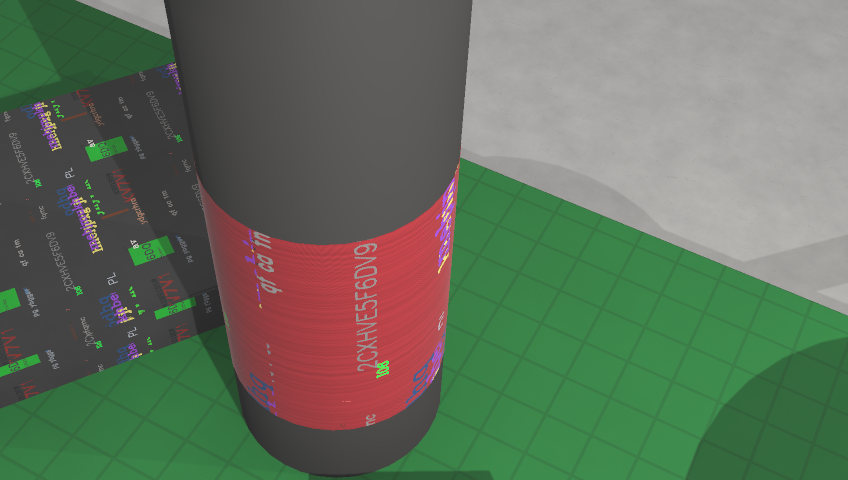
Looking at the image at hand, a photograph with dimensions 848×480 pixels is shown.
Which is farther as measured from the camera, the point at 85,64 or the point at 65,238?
the point at 85,64

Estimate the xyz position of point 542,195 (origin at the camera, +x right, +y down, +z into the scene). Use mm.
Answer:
(60, -22, 565)

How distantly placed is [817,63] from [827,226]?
38.0 cm

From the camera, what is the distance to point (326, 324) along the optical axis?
1.237ft

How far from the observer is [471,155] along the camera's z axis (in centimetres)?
182.4

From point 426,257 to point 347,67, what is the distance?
10.1 centimetres

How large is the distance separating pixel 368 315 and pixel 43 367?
173 millimetres

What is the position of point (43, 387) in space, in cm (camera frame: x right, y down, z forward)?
(-16.4, 6.3, 48.3)

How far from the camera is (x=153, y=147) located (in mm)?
538

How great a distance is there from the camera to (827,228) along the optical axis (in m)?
1.751

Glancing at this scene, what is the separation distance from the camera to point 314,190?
32.4 centimetres

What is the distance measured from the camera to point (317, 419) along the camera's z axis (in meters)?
0.428

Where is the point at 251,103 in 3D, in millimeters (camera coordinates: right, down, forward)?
(-46, -37, 301)

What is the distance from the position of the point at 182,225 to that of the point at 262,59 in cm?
23.5

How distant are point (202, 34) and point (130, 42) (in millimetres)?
356

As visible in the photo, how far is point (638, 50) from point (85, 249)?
1625mm

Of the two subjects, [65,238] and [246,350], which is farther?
[65,238]

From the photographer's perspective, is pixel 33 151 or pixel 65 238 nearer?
pixel 65 238

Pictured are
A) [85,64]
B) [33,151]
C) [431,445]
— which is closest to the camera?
[431,445]

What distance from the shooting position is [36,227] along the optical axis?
1.657 feet

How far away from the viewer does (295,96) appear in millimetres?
295

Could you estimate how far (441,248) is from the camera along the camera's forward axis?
1.252 ft

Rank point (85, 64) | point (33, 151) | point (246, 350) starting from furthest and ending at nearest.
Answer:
1. point (85, 64)
2. point (33, 151)
3. point (246, 350)
